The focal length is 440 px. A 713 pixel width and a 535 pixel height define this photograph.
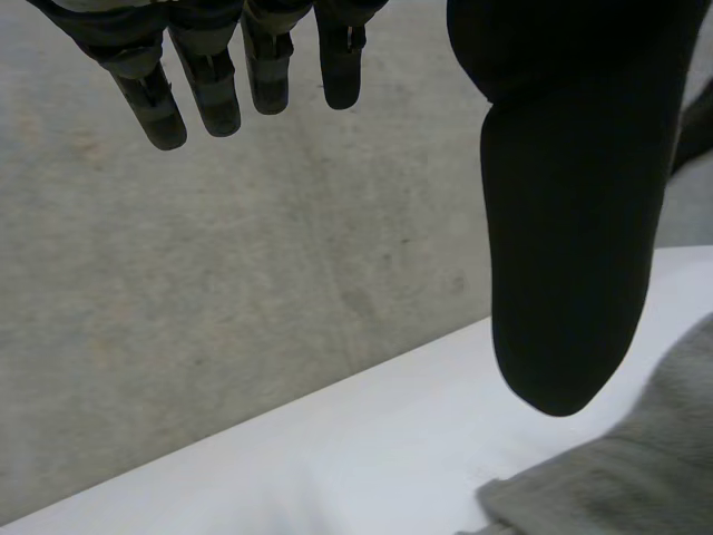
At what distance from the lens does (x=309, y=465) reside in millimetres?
448

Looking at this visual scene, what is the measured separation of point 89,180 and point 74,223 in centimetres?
5.7

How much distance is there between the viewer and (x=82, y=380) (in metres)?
0.54

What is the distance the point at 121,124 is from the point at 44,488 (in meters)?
0.46

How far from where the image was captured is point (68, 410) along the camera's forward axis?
1.742 feet

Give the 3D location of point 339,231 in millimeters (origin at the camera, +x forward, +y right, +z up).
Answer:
(655, -27, 60)

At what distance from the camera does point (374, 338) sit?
2.214 ft

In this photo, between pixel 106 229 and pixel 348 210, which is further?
pixel 348 210

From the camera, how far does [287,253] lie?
0.63 m

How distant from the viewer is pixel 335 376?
2.136ft

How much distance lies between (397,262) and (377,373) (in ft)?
0.57

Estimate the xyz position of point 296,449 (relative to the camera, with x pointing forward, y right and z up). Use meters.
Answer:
(0.487, -0.068, -0.199)

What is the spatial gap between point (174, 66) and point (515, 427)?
594mm

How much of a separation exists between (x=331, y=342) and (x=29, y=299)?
0.38 m

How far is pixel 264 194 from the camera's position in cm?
61.6

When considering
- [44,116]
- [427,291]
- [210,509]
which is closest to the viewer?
[210,509]

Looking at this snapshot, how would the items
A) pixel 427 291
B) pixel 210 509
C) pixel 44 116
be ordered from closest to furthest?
pixel 210 509
pixel 44 116
pixel 427 291

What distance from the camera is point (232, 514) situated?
0.40 meters

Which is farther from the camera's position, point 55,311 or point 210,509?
point 55,311

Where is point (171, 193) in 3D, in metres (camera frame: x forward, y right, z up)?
(0.573, -0.245, 0.102)

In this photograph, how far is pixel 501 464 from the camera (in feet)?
1.19

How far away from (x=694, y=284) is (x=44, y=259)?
2.785 ft

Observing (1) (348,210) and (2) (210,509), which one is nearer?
(2) (210,509)
